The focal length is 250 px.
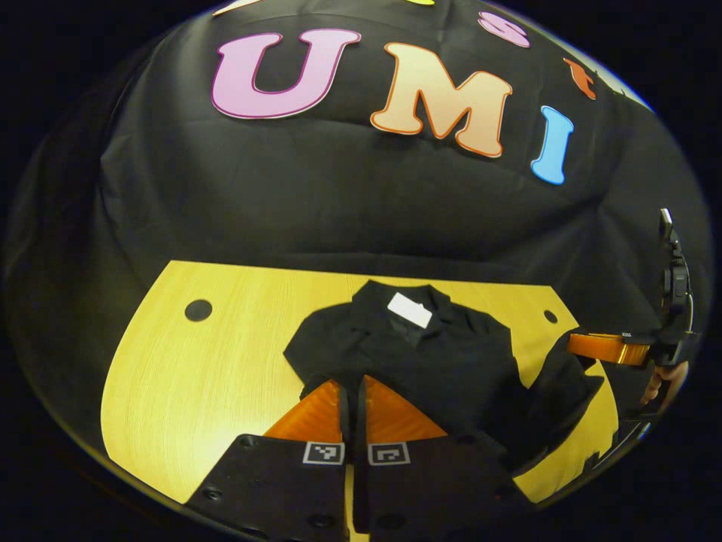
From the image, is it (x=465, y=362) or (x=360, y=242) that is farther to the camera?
(x=360, y=242)

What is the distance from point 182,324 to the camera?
0.974ft

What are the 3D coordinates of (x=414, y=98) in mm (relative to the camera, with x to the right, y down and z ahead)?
(109, -393, 351)

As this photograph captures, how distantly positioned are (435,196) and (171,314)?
614 mm

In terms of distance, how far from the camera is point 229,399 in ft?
0.719

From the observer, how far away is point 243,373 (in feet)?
0.842

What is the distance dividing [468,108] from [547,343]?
0.599m

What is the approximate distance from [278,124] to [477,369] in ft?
2.002

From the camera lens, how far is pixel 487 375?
30.0 centimetres

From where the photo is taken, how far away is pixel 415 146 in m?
0.429

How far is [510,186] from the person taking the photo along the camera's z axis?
0.505 meters

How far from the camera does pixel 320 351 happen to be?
31.1cm

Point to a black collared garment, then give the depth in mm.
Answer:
(432, 354), 332 mm

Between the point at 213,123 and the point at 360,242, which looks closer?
the point at 213,123

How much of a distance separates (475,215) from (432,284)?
25.4 cm

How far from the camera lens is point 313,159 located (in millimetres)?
431

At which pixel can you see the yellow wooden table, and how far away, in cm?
[191,376], 22.6 cm

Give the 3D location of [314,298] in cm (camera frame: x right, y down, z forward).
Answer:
(-8.3, 5.6, 42.1)

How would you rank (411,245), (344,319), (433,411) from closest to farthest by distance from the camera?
(433,411)
(344,319)
(411,245)

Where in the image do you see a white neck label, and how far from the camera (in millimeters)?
[410, 309], 417 millimeters
